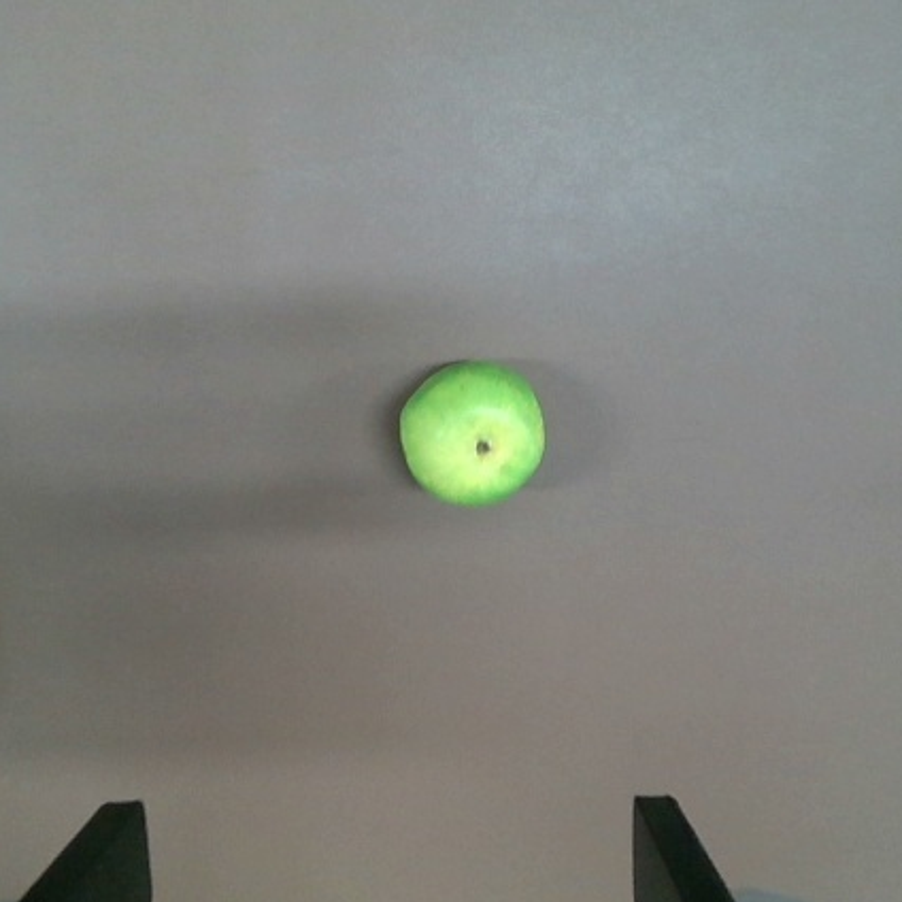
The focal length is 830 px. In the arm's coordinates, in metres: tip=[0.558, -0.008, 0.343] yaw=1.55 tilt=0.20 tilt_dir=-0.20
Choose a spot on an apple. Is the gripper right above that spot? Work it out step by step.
Apple: at (471, 426)
Where the gripper would land: (438, 462)
Error right in the image: about 0.017 m
Error up in the image: about 0.020 m
Image right, in the arm's axes = (cos(yaw), sin(yaw)) = (cos(1.55), sin(1.55)) = (0.021, 1.000)
Image up, in the arm's axes = (-sin(yaw), cos(yaw)) = (-1.000, 0.021)
Move = error right * image right + error up * image up = 0.017 * (0.021, 1.000) + 0.020 * (-1.000, 0.021) = (-0.020, 0.017) m
Target = tip + move = (0.558, -0.008) + (-0.020, 0.017) = (0.538, 0.009) m
Length of the move = sqrt((-0.020)^2 + 0.017^2) = 0.026 m
Lined up (within 0.02 m)? 0.026 >= 0.02, so no
